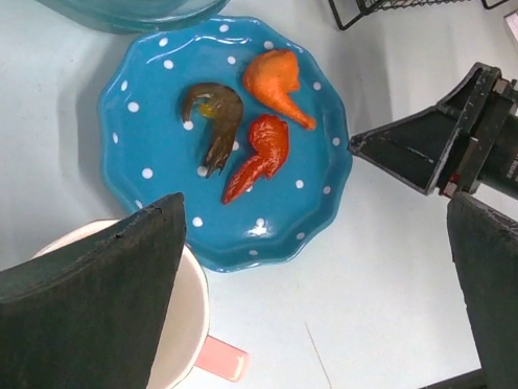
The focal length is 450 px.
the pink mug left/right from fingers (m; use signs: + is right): -0.06
